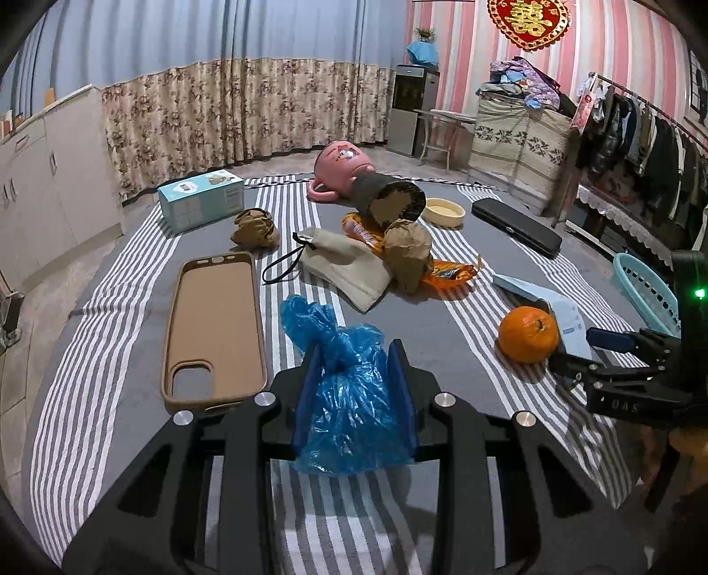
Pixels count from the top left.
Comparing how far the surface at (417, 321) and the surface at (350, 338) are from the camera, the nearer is the surface at (350, 338).
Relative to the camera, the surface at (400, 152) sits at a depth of 272.9 cm.
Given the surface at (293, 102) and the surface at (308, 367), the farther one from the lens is the surface at (293, 102).
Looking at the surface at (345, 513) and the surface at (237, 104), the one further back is the surface at (237, 104).
